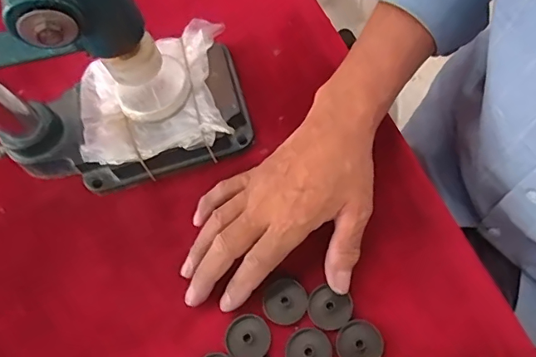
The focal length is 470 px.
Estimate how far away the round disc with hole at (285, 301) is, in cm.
35.2
